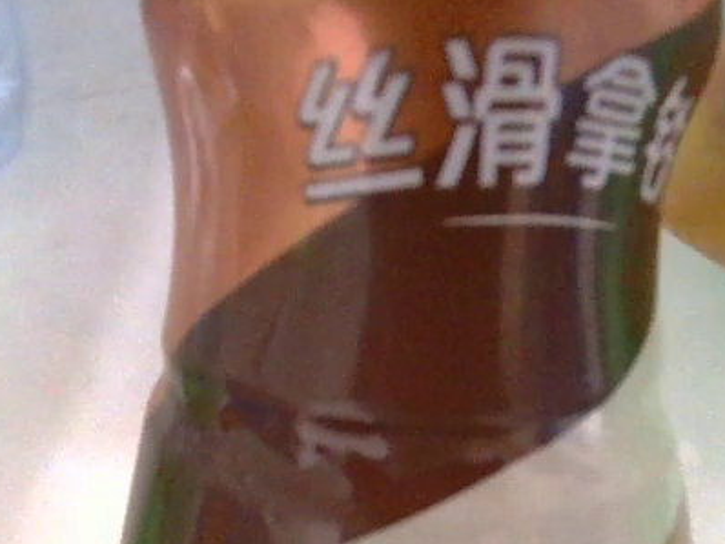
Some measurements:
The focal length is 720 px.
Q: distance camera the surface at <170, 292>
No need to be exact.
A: 0.09 m
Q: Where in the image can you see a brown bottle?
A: <423, 404>
